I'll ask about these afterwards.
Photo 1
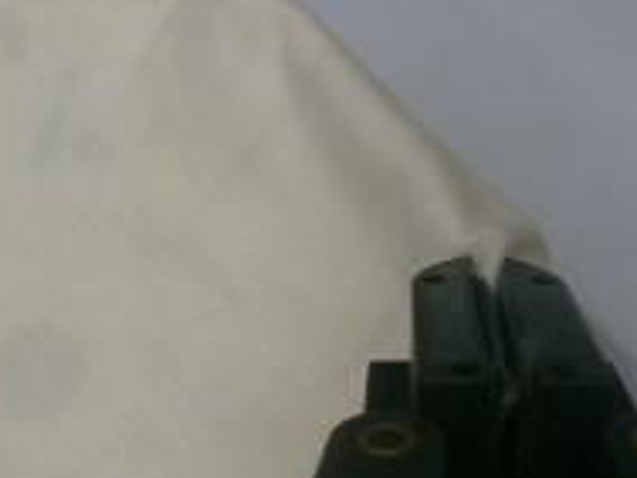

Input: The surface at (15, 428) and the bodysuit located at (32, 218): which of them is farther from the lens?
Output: The more distant is the bodysuit located at (32, 218).
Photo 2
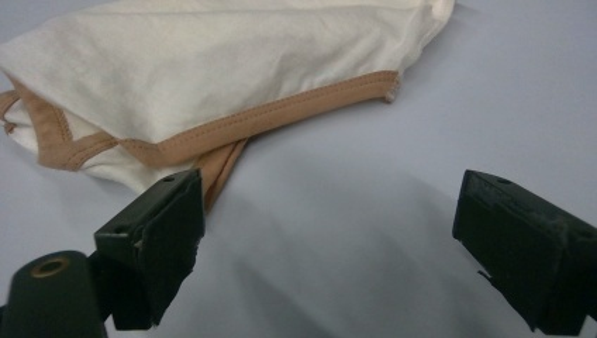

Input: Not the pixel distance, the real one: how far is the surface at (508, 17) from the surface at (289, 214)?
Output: Around 7.7 in.
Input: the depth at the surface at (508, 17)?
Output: Close to 7.7 in.
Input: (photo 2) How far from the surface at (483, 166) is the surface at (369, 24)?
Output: Looks like 3.5 in.
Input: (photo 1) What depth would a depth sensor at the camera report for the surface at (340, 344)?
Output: Close to 6.3 in.
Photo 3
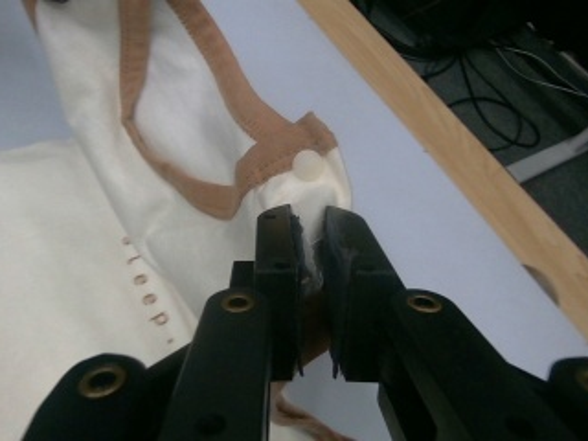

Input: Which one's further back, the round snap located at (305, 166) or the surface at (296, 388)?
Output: The surface at (296, 388) lies farther out.
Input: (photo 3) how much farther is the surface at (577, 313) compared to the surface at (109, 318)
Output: Close to 5.3 in.
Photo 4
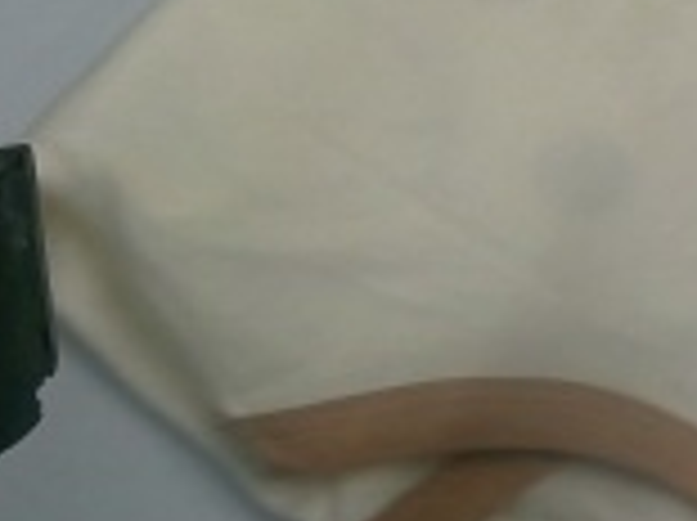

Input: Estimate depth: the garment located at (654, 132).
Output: Estimated at 8.2 in.
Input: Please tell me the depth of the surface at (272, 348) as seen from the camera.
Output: Around 7.3 in.
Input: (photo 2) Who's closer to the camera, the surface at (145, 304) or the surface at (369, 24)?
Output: The surface at (145, 304) sits closer.
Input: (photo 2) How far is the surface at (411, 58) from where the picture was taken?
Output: That's 6.2 in.
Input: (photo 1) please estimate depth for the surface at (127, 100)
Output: Approximately 7.9 in.
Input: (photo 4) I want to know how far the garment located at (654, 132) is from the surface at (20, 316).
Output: Straight line: 6.2 in.
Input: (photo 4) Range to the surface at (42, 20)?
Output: I'd estimate 8.5 in.
